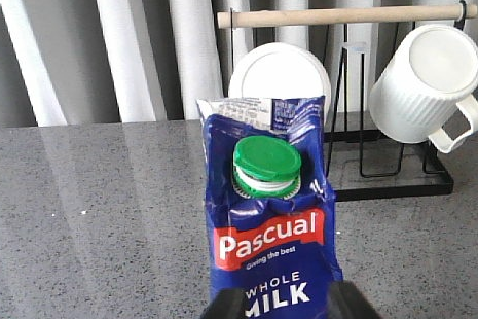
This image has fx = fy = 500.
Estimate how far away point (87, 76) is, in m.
0.641
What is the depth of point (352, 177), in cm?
54.8
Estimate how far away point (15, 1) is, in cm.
56.0
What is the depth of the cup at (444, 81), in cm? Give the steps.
Real size ≈ 11.1 cm
Endpoints: (405, 142), (471, 39)
Size in pixels = √((471 - 405)² + (142 - 39)²) = 122 px
Distance = focal length · real size / size in pixels = 500 · 11.1 / 122 = 45.5 cm
